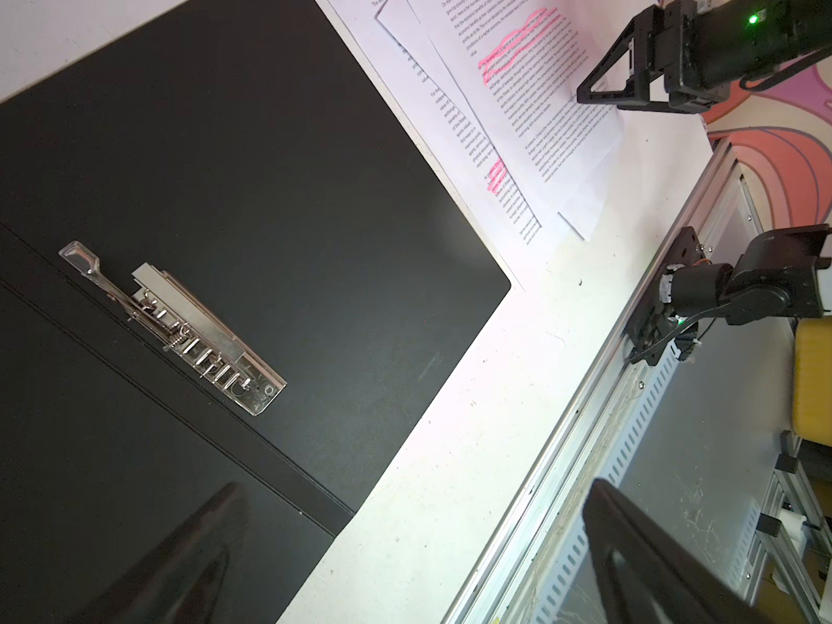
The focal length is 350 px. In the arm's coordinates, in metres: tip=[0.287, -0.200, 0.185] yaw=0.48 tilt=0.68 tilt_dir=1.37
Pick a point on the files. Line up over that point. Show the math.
Files: pixel (530, 97)
Going straight down, the gripper lands at: (297, 395)
Error right in the image ≈ 0.226 m
Error up in the image ≈ 0.266 m
Image right, in the arm's axes = (cos(yaw), sin(yaw)) = (cos(0.48), sin(0.48)) = (0.887, 0.462)
Image up, in the arm's axes = (-sin(yaw), cos(yaw)) = (-0.462, 0.887)
Move = error right × image right + error up × image up = 0.226 × (0.887, 0.462) + 0.266 × (-0.462, 0.887) = (0.078, 0.340) m
Target = tip + move = (0.287, -0.200) + (0.078, 0.340) = (0.365, 0.140) m
Distance to move = √(0.078² + 0.340²) = 0.349 m
Lined up before the move (within 0.02 m)? 0.349 ≥ 0.02, so no
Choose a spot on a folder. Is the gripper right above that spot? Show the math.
Folder: pixel (287, 187)
Going straight down, the gripper lands at: (297, 395)
Error right in the image ≈ -0.010 m
Error up in the image ≈ 0.137 m
Image right, in the arm's axes = (cos(yaw), sin(yaw)) = (cos(0.48), sin(0.48)) = (0.887, 0.462)
Image up, in the arm's axes = (-sin(yaw), cos(yaw)) = (-0.462, 0.887)
Move = error right × image right + error up × image up = -0.010 × (0.887, 0.462) + 0.137 × (-0.462, 0.887) = (-0.072, 0.117) m
Target = tip + move = (0.287, -0.200) + (-0.072, 0.117) = (0.215, -0.083) m
Distance to move = √((-0.072)² + 0.117²) = 0.137 m
Lined up (within 0.02 m)? 0.137 ≥ 0.02, so no
